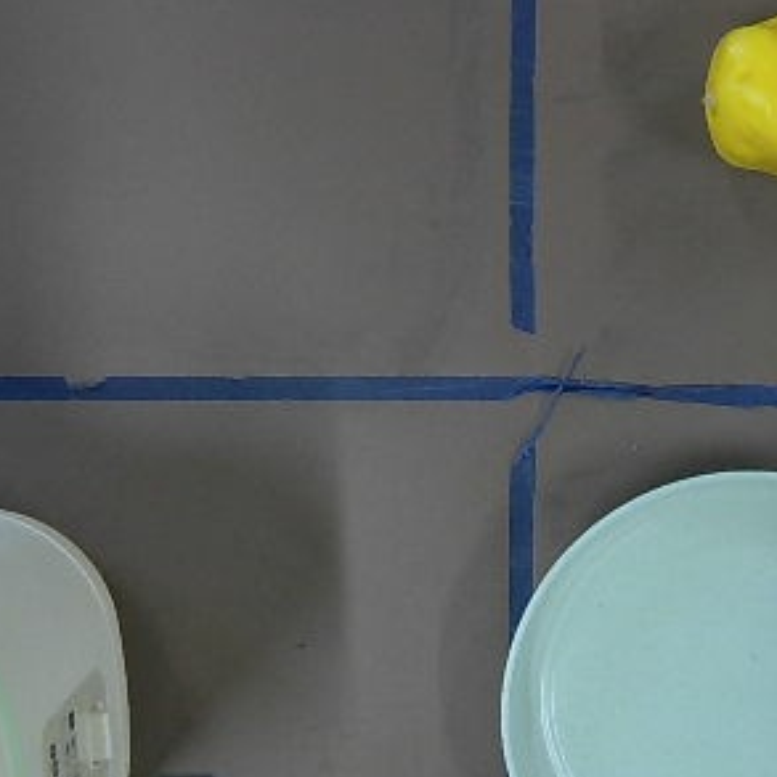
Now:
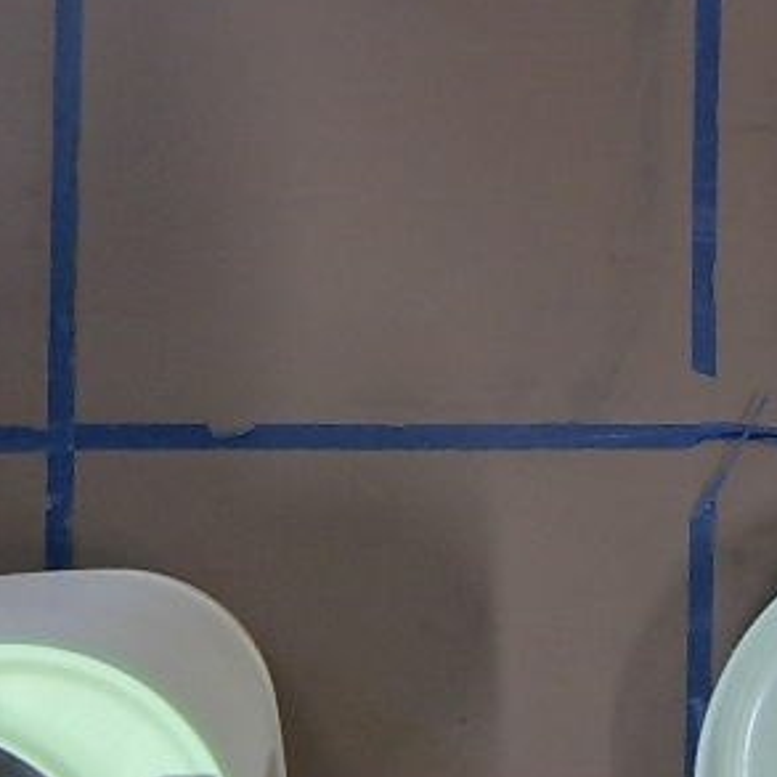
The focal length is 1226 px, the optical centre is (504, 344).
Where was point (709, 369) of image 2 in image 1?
[528, 326]
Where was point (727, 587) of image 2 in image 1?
[546, 528]
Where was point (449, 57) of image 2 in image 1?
[278, 35]
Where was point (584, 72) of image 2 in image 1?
[406, 47]
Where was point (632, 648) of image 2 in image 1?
[456, 584]
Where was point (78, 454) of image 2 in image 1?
out of view
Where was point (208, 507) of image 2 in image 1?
[65, 453]
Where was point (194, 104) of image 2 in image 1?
[44, 85]
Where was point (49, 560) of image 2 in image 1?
out of view
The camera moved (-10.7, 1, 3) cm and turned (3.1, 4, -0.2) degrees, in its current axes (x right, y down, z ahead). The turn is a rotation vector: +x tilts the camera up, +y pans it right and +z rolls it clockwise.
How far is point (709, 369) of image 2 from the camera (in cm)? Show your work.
In image 1: (528, 326)
Lens distortion: small
Corrected for the turn = (528, 326) rotated by (-3.1, -4, 0.2) degrees = (442, 392)
Parallax in x = 442 - 709 = -267 px
Pixels from centre = 442 - 504 = -62 px
Depth = (focal length * move right - pixels from centre * move ahead) / parallax = (1226 * (-10.7) - (-62) * 3) / (-267) = (-13118.2 - (-186)) / (-267) = -12932.2 / (-267) = 48.4 cm
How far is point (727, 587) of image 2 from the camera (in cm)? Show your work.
In image 1: (546, 528)
Lens distortion: small
Corrected for the turn = (546, 528) rotated by (-3.1, -4, 0.2) degrees = (460, 596)
Parallax in x = 460 - 727 = -267 px
Pixels from centre = 460 - 504 = -44 px
Depth = (focal length * move right - pixels from centre * move ahead) / parallax = (1226 * (-10.7) - (-44) * 3) / (-267) = (-13118.2 - (-132)) / (-267) = -12986.2 / (-267) = 48.6 cm
